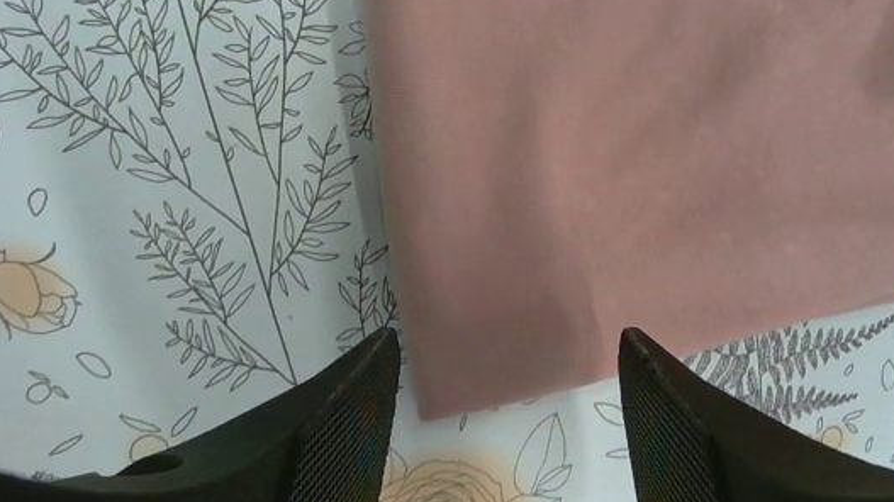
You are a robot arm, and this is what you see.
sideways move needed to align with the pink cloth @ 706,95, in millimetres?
49 mm right.

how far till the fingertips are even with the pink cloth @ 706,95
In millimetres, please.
About 55 mm.

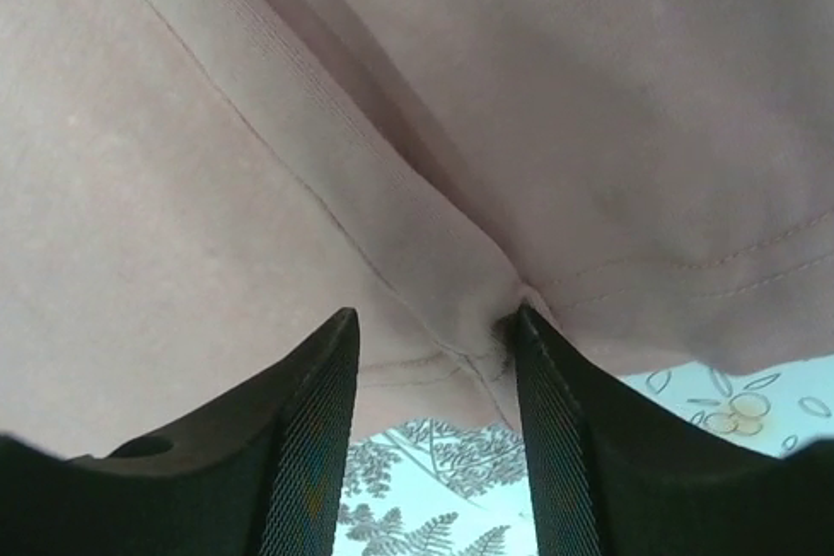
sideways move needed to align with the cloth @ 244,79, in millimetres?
37 mm left.

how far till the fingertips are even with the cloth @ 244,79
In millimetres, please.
About 25 mm.

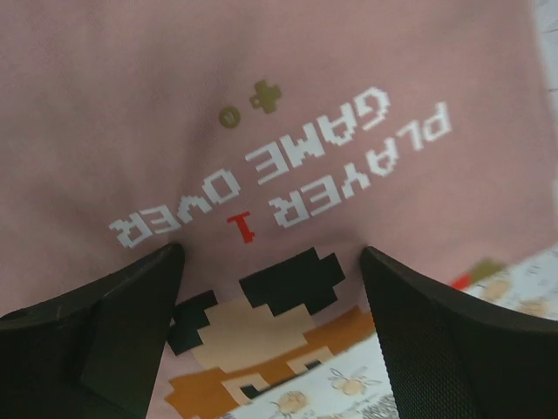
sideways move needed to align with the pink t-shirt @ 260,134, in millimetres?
3 mm left.

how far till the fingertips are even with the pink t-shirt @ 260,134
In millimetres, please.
About 21 mm.

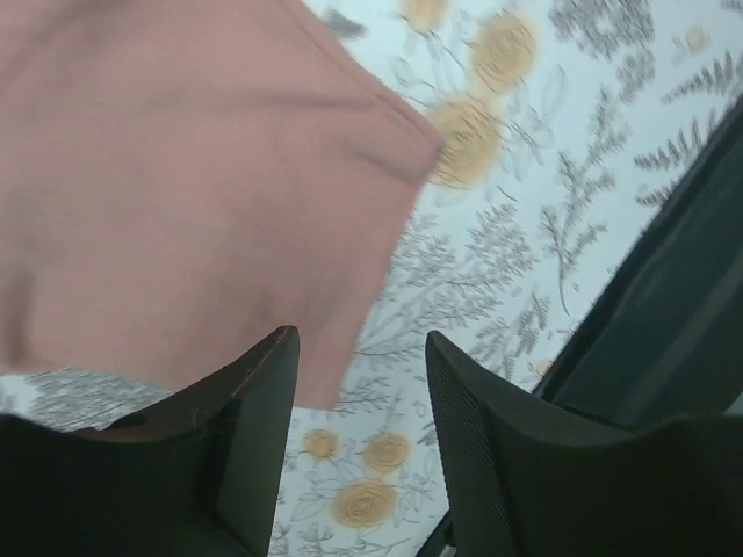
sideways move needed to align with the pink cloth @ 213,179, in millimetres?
63 mm left.

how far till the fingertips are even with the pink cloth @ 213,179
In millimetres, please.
About 75 mm.

